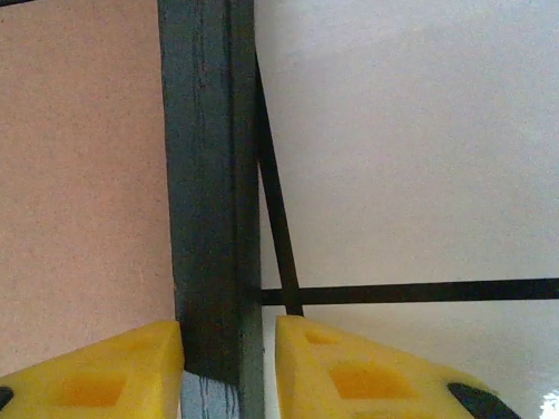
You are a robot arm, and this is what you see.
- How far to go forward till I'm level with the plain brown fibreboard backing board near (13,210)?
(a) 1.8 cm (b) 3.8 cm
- (b)
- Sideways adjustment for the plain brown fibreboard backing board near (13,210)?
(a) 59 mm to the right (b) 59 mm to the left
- (b)
